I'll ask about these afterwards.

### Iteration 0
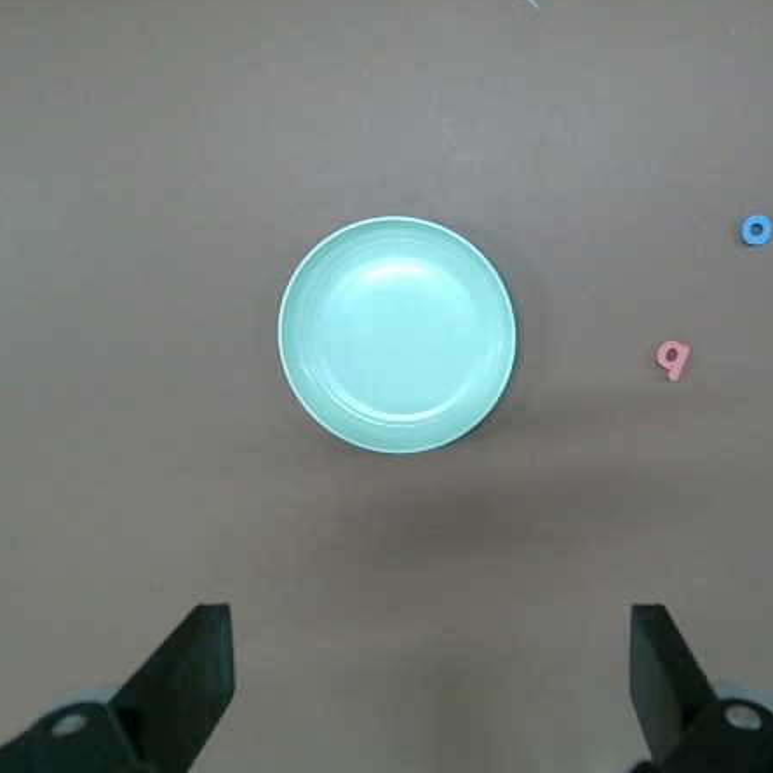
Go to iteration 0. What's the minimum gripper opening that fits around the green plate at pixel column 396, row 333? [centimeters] 19.8 cm.

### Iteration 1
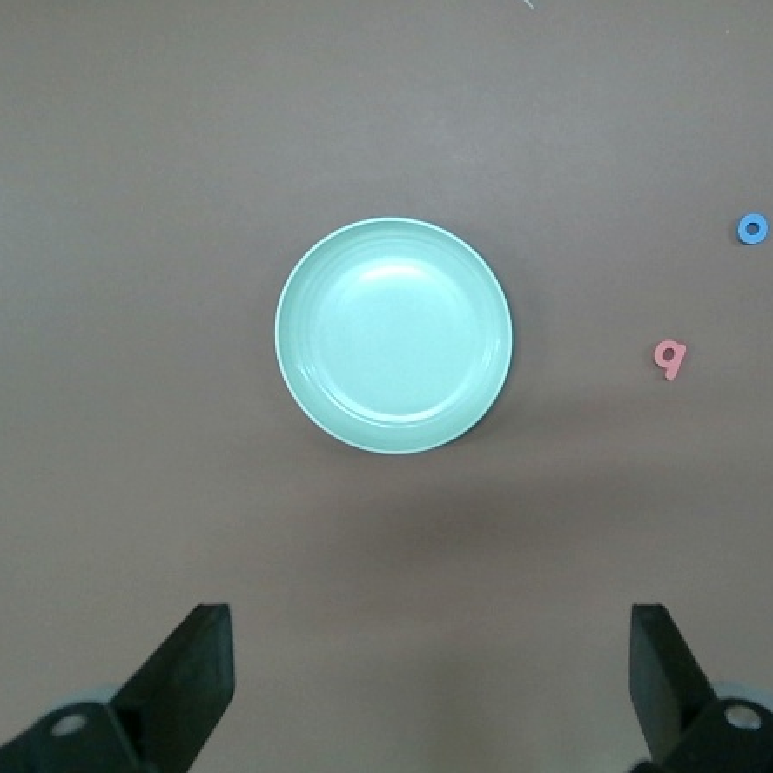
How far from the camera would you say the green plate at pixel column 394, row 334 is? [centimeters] 58.1 cm.

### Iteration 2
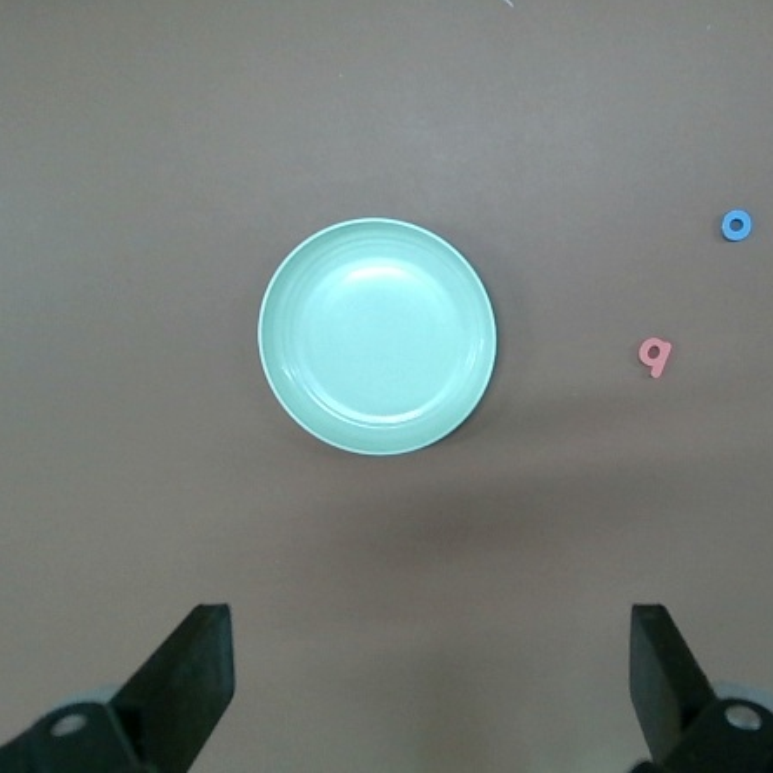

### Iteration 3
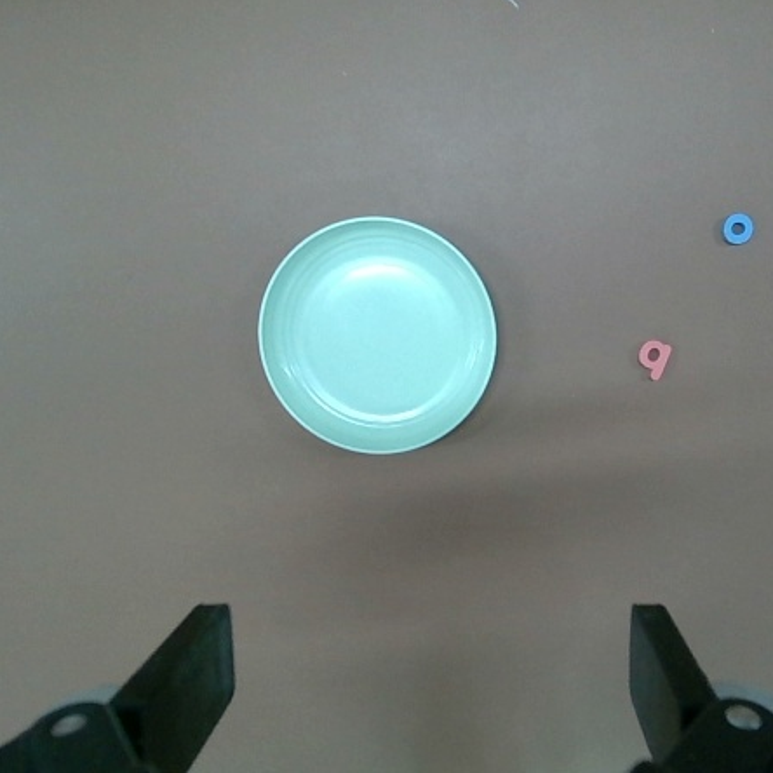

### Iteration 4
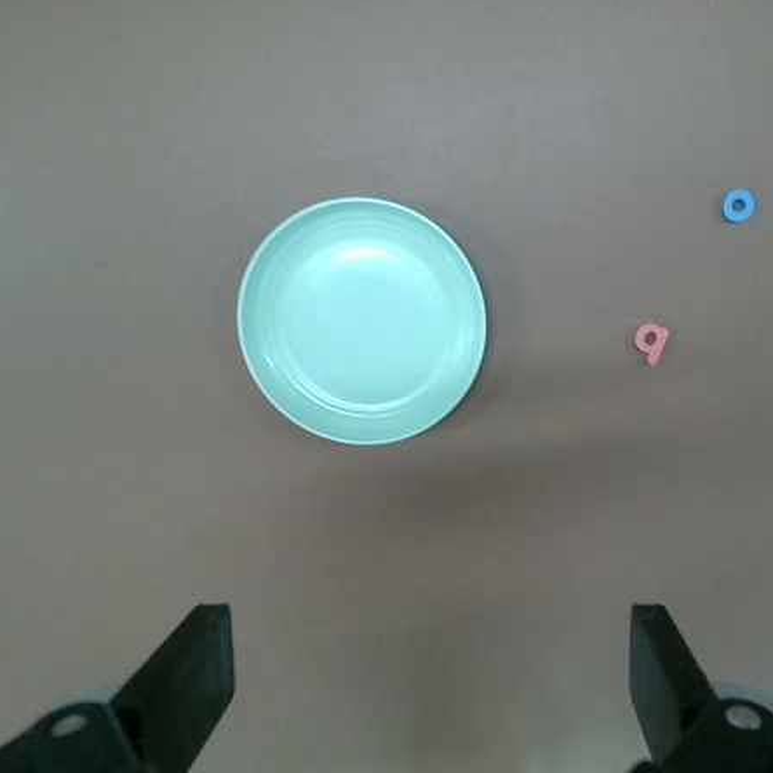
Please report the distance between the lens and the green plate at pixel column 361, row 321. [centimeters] 55.6 cm.
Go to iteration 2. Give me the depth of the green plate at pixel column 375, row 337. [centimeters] 58.0 cm.
